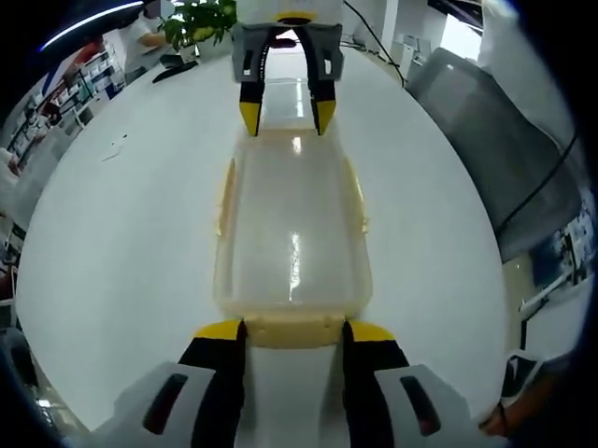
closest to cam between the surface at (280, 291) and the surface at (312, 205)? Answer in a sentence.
Measured from the camera, the closer of the surface at (280, 291) and the surface at (312, 205) is the surface at (280, 291).
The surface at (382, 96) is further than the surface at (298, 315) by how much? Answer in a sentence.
The additional distance from the camera to the surface at (382, 96), beyond the surface at (298, 315), is 16.9 centimeters.
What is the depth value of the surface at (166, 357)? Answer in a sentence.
Seen from the camera, the surface at (166, 357) lies at a depth of 10.5 centimeters.
